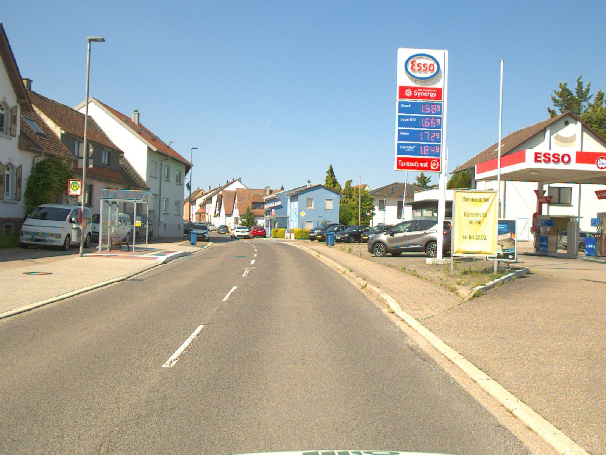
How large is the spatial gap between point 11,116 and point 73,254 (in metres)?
8.83

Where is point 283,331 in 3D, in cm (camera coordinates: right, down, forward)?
(-29, 142, 879)

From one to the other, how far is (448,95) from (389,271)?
267 inches

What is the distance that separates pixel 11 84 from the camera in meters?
29.6

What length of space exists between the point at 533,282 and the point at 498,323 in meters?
7.23

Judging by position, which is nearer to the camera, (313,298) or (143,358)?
(143,358)

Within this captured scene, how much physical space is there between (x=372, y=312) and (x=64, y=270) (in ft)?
36.3

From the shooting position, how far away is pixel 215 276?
18.1 metres

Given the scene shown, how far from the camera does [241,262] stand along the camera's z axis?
24824mm

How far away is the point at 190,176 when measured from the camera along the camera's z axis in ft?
194

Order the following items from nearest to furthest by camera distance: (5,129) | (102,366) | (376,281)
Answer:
(102,366) → (376,281) → (5,129)

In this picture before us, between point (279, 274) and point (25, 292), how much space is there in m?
7.88

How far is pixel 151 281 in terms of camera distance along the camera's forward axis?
54.1 feet

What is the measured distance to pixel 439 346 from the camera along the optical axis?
782 centimetres

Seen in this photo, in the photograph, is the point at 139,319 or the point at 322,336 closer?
the point at 322,336

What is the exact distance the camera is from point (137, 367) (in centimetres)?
657

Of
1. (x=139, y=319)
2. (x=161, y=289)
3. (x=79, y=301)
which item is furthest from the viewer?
(x=161, y=289)

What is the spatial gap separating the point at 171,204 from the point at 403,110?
40.2 meters

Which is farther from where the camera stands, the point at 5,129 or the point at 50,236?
the point at 5,129

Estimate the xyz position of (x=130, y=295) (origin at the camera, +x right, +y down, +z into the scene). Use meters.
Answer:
(-3.72, 1.39, 13.27)

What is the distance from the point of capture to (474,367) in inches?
255

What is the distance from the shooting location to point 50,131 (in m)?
36.0

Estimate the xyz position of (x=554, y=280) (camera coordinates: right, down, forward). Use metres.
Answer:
(6.85, 1.38, 16.49)
